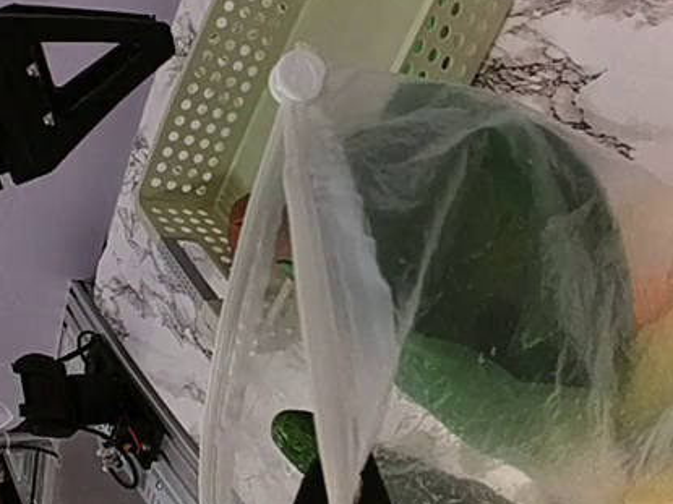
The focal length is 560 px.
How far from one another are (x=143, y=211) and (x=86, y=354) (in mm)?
321

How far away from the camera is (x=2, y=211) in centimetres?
65.2

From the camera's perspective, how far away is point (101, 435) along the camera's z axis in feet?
2.123

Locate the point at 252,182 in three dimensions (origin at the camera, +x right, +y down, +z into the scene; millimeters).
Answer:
(-74, -61, 486)

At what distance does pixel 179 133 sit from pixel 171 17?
331 mm

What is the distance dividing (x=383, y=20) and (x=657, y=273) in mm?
267

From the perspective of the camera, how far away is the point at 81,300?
2.384 ft

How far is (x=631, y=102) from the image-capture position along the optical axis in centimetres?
27.1

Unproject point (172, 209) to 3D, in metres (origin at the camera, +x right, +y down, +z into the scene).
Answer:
(-0.142, -0.035, 0.471)

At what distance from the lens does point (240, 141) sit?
0.495m

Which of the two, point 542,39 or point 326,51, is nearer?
point 542,39

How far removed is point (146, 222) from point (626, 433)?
0.385 m

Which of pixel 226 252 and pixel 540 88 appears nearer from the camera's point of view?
pixel 540 88

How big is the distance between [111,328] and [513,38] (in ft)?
1.880

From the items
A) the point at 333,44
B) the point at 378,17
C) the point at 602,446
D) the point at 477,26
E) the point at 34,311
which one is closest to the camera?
the point at 602,446

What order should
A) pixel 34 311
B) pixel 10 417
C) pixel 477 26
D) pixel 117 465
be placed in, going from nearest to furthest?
pixel 477 26 < pixel 10 417 < pixel 117 465 < pixel 34 311

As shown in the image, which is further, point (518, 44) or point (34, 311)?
point (34, 311)

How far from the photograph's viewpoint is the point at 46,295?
2.472 ft

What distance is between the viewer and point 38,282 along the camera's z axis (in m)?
0.737

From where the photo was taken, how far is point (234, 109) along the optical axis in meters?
0.471

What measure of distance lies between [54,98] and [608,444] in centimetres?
28.6

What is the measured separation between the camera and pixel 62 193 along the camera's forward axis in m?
0.701

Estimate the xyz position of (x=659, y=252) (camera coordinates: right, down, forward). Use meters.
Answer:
(0.156, 0.003, 0.241)
